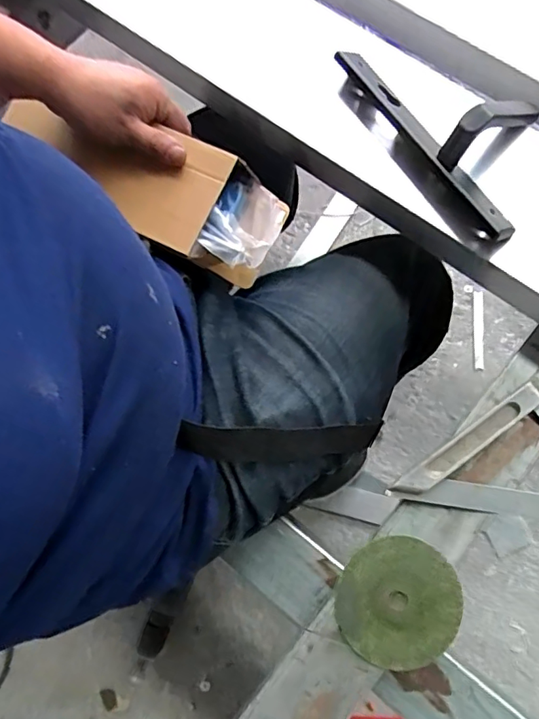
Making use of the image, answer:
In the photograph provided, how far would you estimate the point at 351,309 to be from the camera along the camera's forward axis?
1.673 ft

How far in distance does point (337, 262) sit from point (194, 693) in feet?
2.424

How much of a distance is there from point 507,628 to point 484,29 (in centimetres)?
89.1

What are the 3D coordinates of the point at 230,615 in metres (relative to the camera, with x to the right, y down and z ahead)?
(-0.059, 0.440, 0.847)

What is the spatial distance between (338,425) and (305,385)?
56 millimetres

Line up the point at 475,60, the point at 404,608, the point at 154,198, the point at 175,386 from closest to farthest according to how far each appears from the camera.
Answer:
the point at 175,386, the point at 404,608, the point at 154,198, the point at 475,60

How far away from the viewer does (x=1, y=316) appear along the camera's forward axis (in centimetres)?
24.9

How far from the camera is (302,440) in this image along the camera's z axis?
0.458 m

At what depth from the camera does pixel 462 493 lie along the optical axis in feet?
1.477

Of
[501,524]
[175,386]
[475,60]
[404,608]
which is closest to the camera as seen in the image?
[175,386]

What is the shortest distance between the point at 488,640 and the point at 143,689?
0.579 m

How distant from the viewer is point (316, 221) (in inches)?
41.66

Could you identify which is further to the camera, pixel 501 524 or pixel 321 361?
pixel 501 524

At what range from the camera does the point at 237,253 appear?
0.467 metres

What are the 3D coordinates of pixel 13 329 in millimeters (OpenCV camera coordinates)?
(-110, -11, 250)

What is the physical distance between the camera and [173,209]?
48.6cm

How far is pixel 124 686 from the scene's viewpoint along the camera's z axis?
0.850 meters

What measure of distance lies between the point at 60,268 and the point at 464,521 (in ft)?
1.266

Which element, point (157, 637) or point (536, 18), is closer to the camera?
point (536, 18)

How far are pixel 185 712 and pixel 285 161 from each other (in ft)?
2.779

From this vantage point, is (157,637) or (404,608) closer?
(404,608)

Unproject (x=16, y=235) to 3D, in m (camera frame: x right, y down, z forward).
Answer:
(-0.124, -0.060, 0.288)

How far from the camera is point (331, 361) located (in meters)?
0.490
